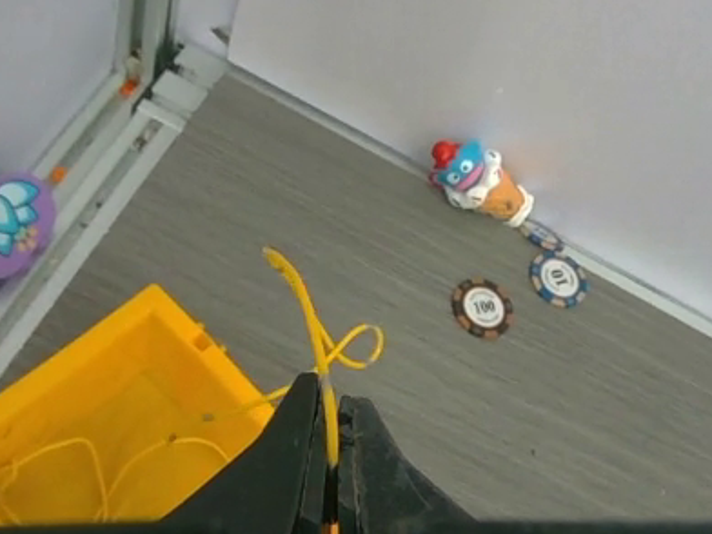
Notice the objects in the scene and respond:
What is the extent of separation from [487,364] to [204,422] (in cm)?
17.9

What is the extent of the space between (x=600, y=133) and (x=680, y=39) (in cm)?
7.5

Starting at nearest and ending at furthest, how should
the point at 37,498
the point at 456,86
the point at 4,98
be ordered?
the point at 37,498 → the point at 4,98 → the point at 456,86

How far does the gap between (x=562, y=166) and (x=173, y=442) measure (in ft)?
0.95

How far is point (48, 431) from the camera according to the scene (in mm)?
347

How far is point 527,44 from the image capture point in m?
0.44

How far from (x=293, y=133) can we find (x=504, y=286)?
6.54 inches

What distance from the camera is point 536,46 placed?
443mm

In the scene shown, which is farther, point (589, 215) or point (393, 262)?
point (589, 215)

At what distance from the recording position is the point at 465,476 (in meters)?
0.43

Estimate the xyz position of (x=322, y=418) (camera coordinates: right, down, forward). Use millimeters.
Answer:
(-5, 24, 123)

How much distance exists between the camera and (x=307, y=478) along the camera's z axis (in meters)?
0.10

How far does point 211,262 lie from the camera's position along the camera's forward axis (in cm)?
44.7

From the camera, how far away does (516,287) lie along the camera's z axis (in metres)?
0.50

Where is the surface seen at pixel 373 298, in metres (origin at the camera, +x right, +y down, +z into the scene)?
(0.010, 0.019, 0.467)

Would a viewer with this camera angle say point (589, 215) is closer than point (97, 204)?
No

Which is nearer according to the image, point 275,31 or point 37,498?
point 37,498

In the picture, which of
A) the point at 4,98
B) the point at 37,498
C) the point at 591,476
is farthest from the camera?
the point at 591,476

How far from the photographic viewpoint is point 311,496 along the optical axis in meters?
0.09

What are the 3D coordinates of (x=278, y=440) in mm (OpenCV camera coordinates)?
(-11, 25, 110)

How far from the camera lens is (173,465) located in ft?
1.25

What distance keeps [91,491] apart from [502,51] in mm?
322

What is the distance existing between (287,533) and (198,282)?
37.3cm
